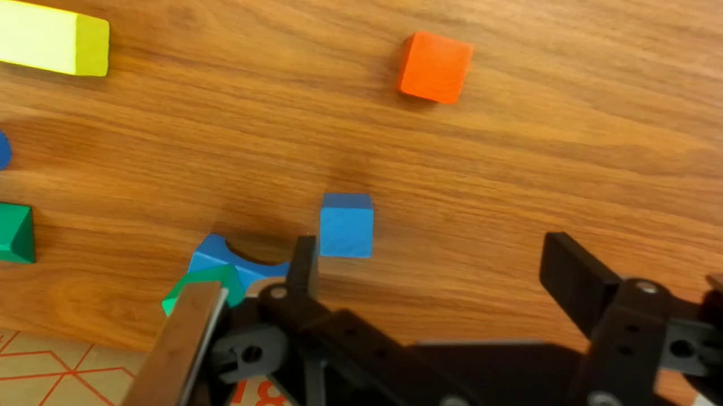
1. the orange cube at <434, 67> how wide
3.1 cm
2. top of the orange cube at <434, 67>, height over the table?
3.2 cm
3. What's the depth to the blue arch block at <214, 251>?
24.1 cm
